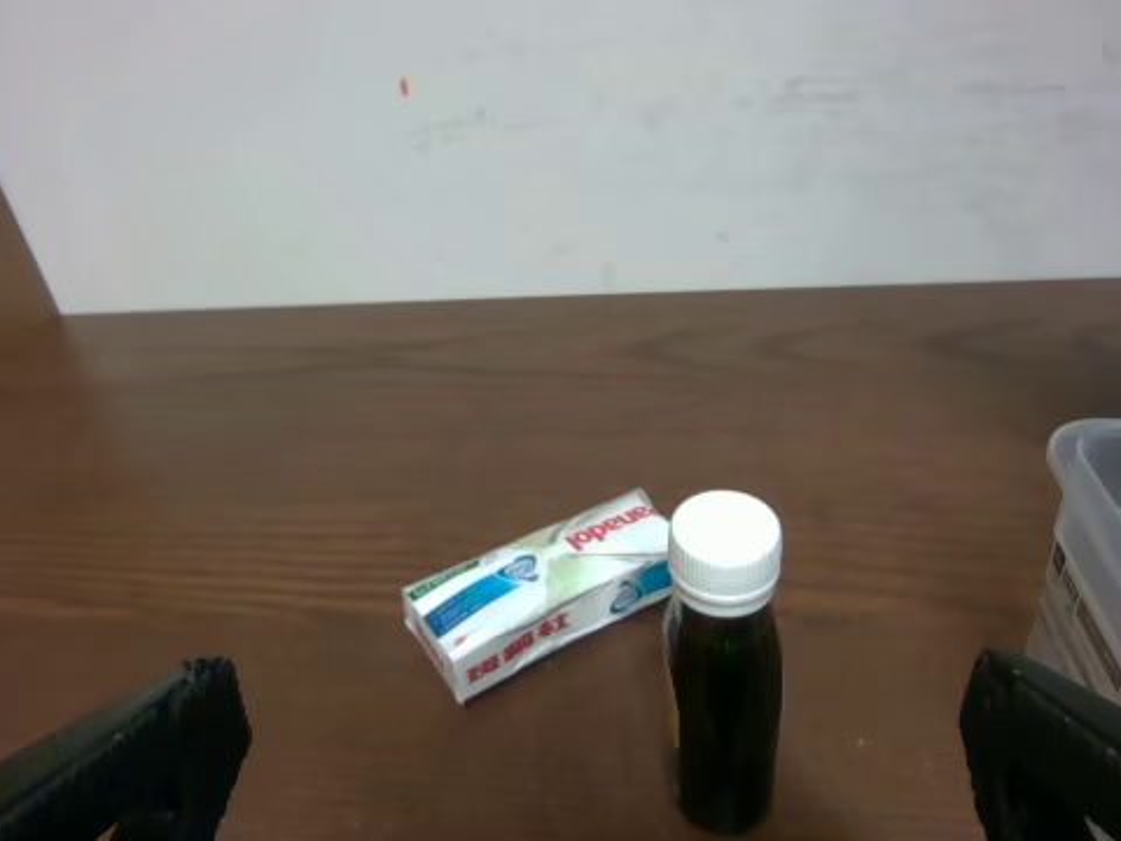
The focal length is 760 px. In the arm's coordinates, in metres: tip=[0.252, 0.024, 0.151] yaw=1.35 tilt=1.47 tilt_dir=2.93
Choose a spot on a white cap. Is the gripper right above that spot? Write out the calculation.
White cap: at (727, 526)
Spot straight below the gripper: below the image
Gap right in the image ≈ 0.035 m
Gap up in the image ≈ 0.091 m
Image right, in the arm's axes = (cos(yaw), sin(yaw)) = (cos(1.35), sin(1.35)) = (0.219, 0.976)
Image up, in the arm's axes = (-sin(yaw), cos(yaw)) = (-0.976, 0.219)
Move = gap right · image right + gap up · image up = 0.035 · (0.219, 0.976) + 0.091 · (-0.976, 0.219) = (-0.081, 0.054) m
Goal = tip + move = (0.252, 0.024) + (-0.081, 0.054) = (0.171, 0.078) m
Length of the move = √((-0.081)² + 0.054²) = 0.097 m
Lined up (within 0.02 m)? 0.097 ≥ 0.02, so no
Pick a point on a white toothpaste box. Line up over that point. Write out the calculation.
White toothpaste box: at (510, 606)
Spot straight below the gripper: below the image
Gap right in the image ≈ -0.035 m
Gap up in the image ≈ 0.146 m
Image right, in the arm's axes = (cos(yaw), sin(yaw)) = (cos(1.35), sin(1.35)) = (0.219, 0.976)
Image up, in the arm's axes = (-sin(yaw), cos(yaw)) = (-0.976, 0.219)
Move = gap right · image right + gap up · image up = -0.035 · (0.219, 0.976) + 0.146 · (-0.976, 0.219) = (-0.150, -0.002) m
Goal = tip + move = (0.252, 0.024) + (-0.150, -0.002) = (0.102, 0.022) m
Length of the move = √((-0.150)² + (-0.002)²) = 0.150 m
Lined up already (within 0.02 m)? 0.150 ≥ 0.02, so no
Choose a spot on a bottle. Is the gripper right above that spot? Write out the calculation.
Bottle: at (722, 650)
Spot straight below the gripper: below the image
Gap right in the image ≈ 0.033 m
Gap up in the image ≈ 0.076 m
Image right, in the arm's axes = (cos(yaw), sin(yaw)) = (cos(1.35), sin(1.35)) = (0.219, 0.976)
Image up, in the arm's axes = (-sin(yaw), cos(yaw)) = (-0.976, 0.219)
Move = gap right · image right + gap up · image up = 0.033 · (0.219, 0.976) + 0.076 · (-0.976, 0.219) = (-0.067, 0.049) m
Goal = tip + move = (0.252, 0.024) + (-0.067, 0.049) = (0.185, 0.073) m
Length of the move = √((-0.067)² + 0.049²) = 0.083 m
Lined up (within 0.02 m)? 0.083 ≥ 0.02, so no
